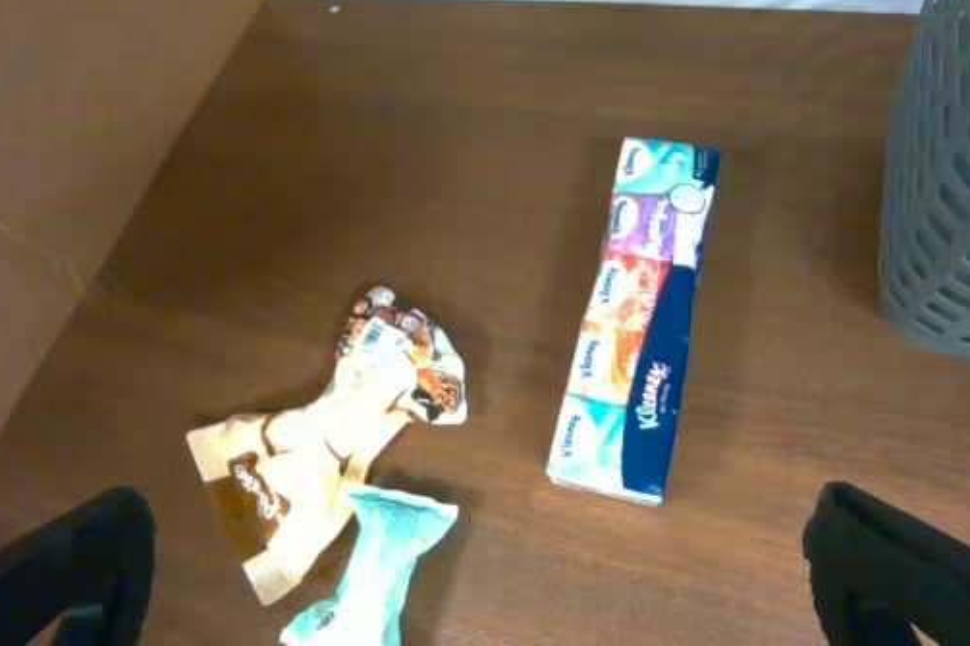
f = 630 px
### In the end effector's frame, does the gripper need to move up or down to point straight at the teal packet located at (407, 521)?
down

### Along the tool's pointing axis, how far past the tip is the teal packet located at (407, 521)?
0.239 meters

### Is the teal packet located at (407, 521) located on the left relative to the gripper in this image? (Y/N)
Y

